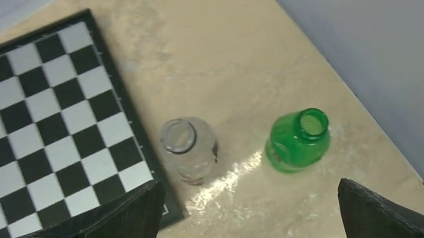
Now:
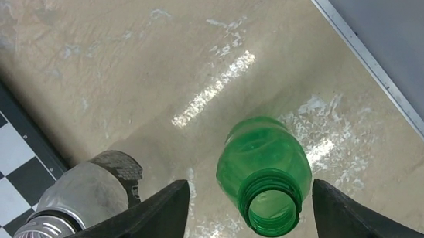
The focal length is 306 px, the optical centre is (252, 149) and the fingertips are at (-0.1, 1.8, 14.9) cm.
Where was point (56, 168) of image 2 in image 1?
[144, 146]
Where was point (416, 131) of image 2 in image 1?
[401, 155]
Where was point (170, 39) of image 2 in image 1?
[236, 77]
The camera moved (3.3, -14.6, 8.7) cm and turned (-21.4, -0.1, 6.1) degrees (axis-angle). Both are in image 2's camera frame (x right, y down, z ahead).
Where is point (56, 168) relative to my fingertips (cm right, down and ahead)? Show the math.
Same point in image 1: (144, 146)
Lens distortion: small
With the camera's turn undone = (144, 146) rotated by (21.4, 0.1, -6.1) degrees = (131, 39)
Parallax in y = 39 - 168 = -129 px
Pixels from centre = 39 - 149 = -110 px
Depth = (focal length * move down - pixels from centre * move ahead) / parallax = (306 * (-14.6) - (-110) * 8.7) / (-129) = (-4467.6 - (-957)) / (-129) = -3510.6 / (-129) = 27.2 cm
Right of the camera ≈ -17.8 cm
Down from the camera ≈ 1.7 cm
Offset = (right, down, depth) - fingertips = (-17.8, 1.7, 27.2) - (-0.1, 1.8, 14.9) = (-17.7, -0.1, 12.3) cm
Between the fingers? no
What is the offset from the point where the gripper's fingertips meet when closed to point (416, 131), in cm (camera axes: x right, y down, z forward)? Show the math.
Same point in image 1: (401, 155)
Lens distortion: small
With the camera's turn undone = (401, 155) rotated by (21.4, 0.1, -6.1) degrees = (406, 18)
Parallax in y = 18 - 131 = -113 px
Pixels from centre = 18 - 149 = -131 px
Depth = (focal length * move down - pixels from centre * move ahead) / parallax = (306 * (-14.6) - (-131) * 8.7) / (-113) = (-4467.6 - (-1139.7)) / (-113) = -3327.9 / (-113) = 29.5 cm
Right of the camera ≈ 16.0 cm
Down from the camera ≈ -1.8 cm
Offset = (right, down, depth) - fingertips = (16.0, -1.8, 29.5) - (-0.1, 1.8, 14.9) = (16.1, -3.6, 14.6) cm
Between the fingers? no
